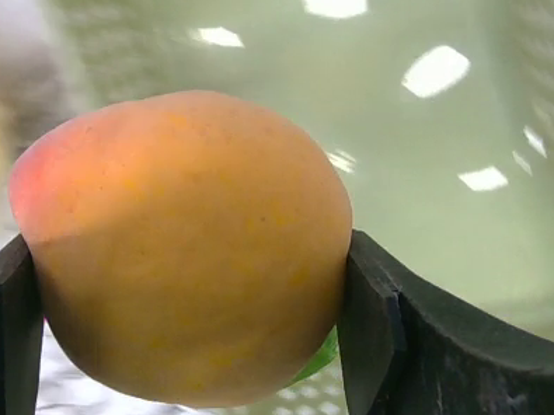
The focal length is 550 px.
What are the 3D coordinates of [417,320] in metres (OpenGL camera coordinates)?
(0.021, -0.017, -0.088)

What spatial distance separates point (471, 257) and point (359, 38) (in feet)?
0.465

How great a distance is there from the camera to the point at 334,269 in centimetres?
11.9

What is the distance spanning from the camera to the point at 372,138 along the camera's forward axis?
318 mm

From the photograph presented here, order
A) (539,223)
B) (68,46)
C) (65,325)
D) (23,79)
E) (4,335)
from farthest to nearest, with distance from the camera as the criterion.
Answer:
(23,79) > (539,223) > (68,46) > (65,325) > (4,335)

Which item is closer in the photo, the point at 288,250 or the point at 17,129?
the point at 288,250

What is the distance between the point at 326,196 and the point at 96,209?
47 millimetres

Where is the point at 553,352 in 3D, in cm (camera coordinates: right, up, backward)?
(3.3, -1.8, -7.1)

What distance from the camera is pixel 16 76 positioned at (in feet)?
1.164

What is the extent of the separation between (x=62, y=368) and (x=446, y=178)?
332 millimetres

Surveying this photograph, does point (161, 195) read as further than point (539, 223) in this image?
No

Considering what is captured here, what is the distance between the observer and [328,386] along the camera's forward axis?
347mm

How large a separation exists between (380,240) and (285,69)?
0.117 metres

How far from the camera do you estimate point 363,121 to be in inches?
12.41

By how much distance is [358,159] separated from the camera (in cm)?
32.4

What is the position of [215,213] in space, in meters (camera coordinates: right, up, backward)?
(-0.012, -0.001, -0.105)

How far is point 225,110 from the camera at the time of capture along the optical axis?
11.7cm

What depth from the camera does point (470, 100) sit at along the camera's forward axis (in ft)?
0.982

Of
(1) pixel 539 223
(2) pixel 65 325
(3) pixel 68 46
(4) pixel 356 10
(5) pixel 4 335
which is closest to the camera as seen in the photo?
(5) pixel 4 335

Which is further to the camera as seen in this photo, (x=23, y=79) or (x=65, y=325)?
(x=23, y=79)

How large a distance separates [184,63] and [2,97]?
142 mm

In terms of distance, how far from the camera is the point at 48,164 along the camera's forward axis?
0.107 m
